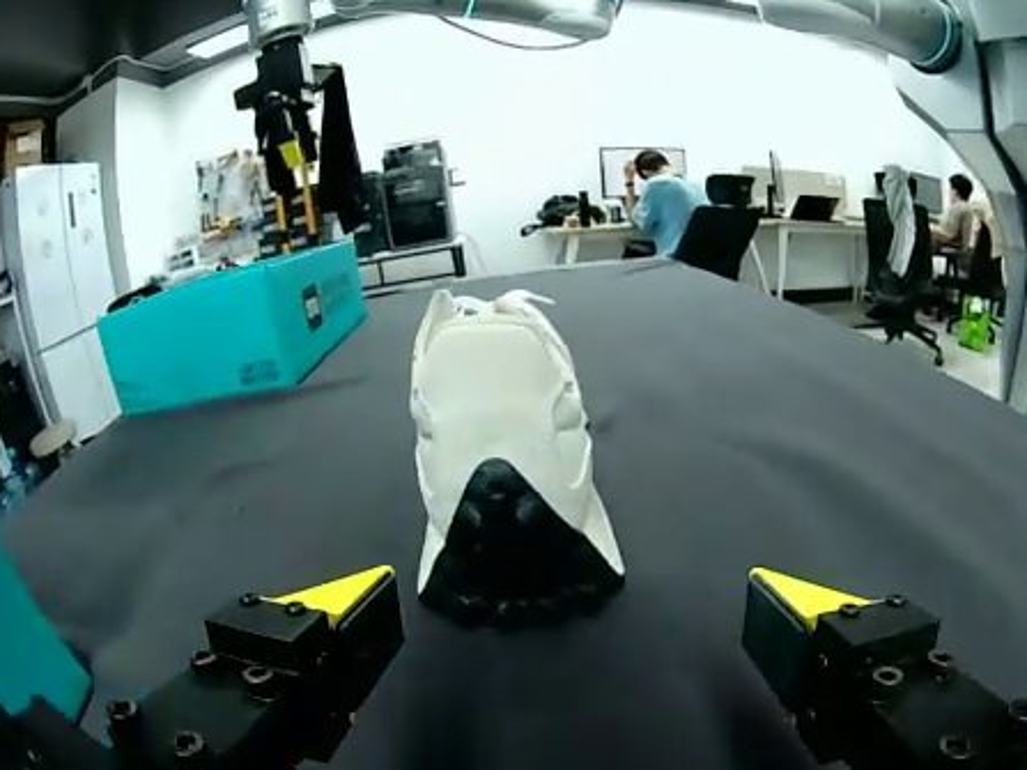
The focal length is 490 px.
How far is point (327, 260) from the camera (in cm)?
61.2
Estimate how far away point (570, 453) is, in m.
0.177
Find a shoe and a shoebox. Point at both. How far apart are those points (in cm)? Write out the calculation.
Shoe: pixel (520, 548), depth ≈ 16.8 cm
Shoebox: pixel (244, 329), depth ≈ 43.9 cm
Difference across the image ≈ 36.4 cm
Depth difference = 43.9 - 16.8 = 27.1 cm
Straight-line distance = sqrt(difference across the image^2 + depth difference^2) = sqrt(36.4^2 + 27.1^2) = 45.4 cm
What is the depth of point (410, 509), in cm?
26.3
